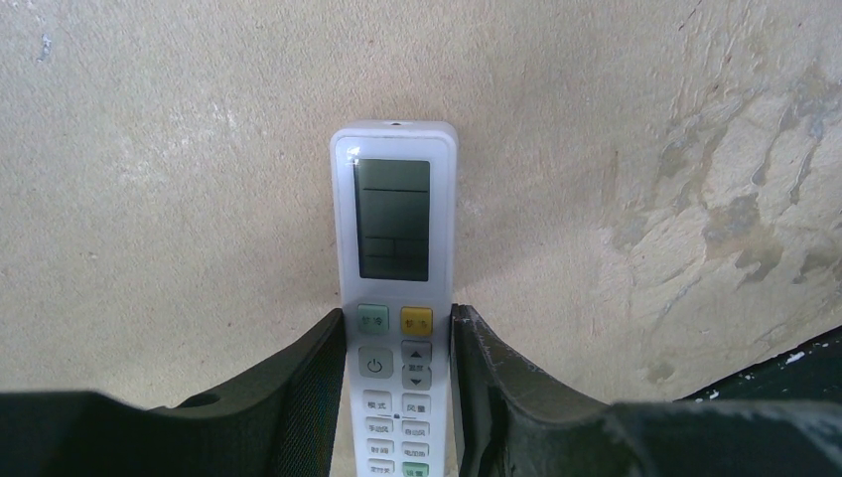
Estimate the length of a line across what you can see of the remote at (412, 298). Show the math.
Physical size: about 3.4 cm
Opposite edges: (342, 298), (451, 298)
Size in pixels = 451 - 342 = 109 px
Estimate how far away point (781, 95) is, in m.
0.152
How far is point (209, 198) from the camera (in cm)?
13.5
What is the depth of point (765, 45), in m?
0.143
